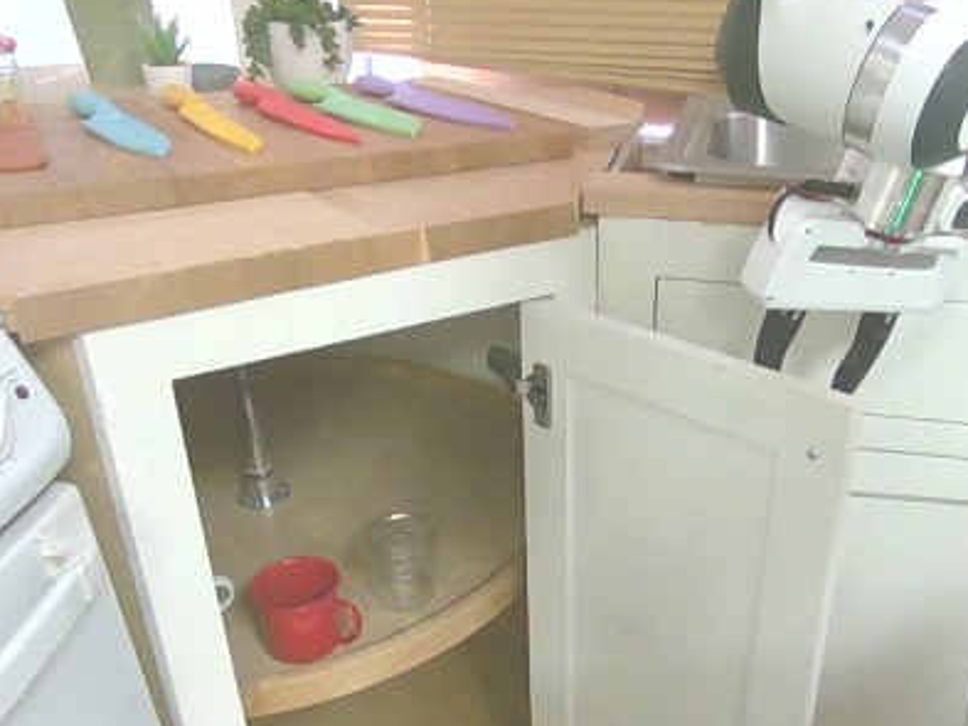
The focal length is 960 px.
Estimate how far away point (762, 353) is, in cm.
77.1
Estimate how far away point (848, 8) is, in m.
0.58
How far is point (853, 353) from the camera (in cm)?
81.4
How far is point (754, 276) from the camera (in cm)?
70.5
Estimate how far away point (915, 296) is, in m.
0.78
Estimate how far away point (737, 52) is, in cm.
61.0
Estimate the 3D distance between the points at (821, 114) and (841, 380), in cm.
28.0
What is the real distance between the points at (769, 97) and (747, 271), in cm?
13.5
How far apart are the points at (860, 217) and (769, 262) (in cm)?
7.7
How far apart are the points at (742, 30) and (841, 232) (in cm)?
16.8
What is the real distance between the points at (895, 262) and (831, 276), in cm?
6.5
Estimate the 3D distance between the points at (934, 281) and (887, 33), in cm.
25.7
